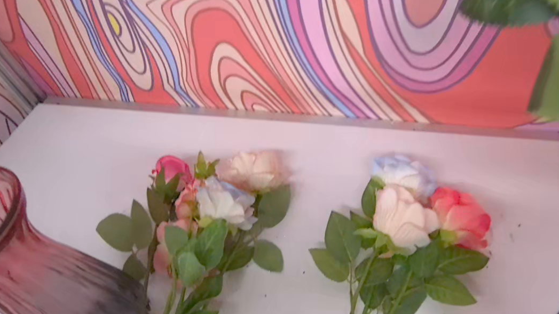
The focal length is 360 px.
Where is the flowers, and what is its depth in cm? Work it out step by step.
Position in the image: (404, 222)
Edges: (376, 197), (429, 241)
Size in the image = sqrt((429 - 376)^2 + (241 - 197)^2) = 69 px
Physical size: about 7.4 cm
Distance from the camera = focal length * physical size / size in the image = 360 * 7.4 / 69 = 38.6 cm
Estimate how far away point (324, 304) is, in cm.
41.3
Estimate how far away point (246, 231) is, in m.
0.452
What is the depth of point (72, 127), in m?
0.647
